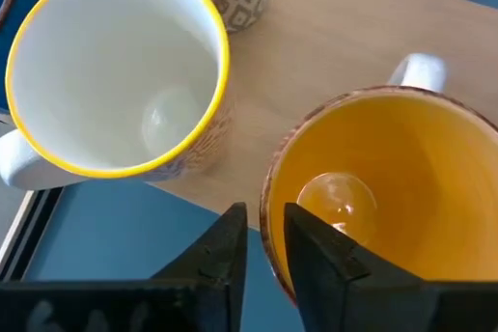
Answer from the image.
Input: If horizontal pixel positions are counted from the image's left edge, is the orange-patterned mug located at column 117, row 74's value larger or smaller than the gripper's?
Output: Smaller.
Input: Sorting the image centre and the wooden board located at column 334, row 34 by x ascending, which comes first, the object or the centre?
Output: The centre.
Input: Would the wooden board located at column 334, row 34 mostly fit inside a crop of the image's left half?
Output: No.
Input: Would the test x > width / 2 evaluate to true for the orange-patterned mug located at column 117, row 74?
Output: No.
